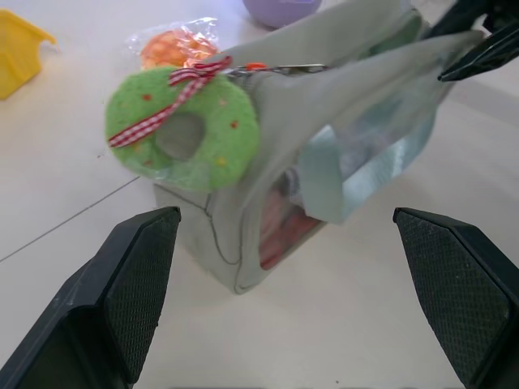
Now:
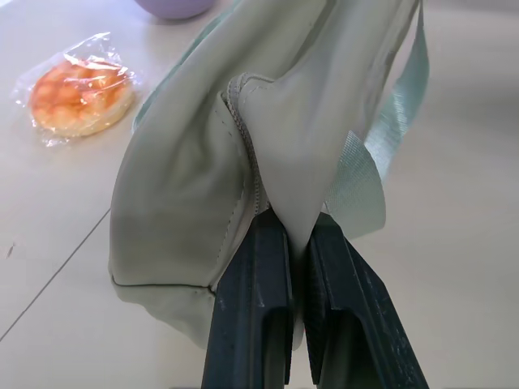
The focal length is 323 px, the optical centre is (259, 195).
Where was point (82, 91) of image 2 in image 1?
[188, 57]
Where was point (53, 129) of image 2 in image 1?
hidden
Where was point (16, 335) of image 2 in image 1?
[92, 210]
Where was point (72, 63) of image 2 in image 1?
[185, 33]
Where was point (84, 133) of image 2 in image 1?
hidden
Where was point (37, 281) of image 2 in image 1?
[115, 180]
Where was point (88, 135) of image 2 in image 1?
hidden
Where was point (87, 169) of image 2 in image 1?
hidden
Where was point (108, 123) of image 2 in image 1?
hidden
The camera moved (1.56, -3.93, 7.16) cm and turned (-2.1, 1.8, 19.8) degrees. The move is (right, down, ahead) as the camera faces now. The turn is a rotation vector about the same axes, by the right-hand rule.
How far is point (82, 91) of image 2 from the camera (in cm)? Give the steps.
Match in image 1: (188, 57)
Lens distortion: small
With the camera's turn undone = (188, 57) rotated by (2.1, -1.8, -19.8) degrees = (131, 77)
Disparity in x = 131 - 82 = 49 px
Pixels from centre = 131 - 259 = -128 px
Depth = (focal length * move right - pixels from centre * move ahead) / disparity = (323 * 1.56 - (-128) * 7.16) / 49 = (503.88 - (-916.48)) / 49 = 1420.36 / 49 = 29.0 cm
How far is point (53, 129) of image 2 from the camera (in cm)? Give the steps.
Match in image 1: hidden, so can't triangulate
Depth by eye ~ 30.2 cm
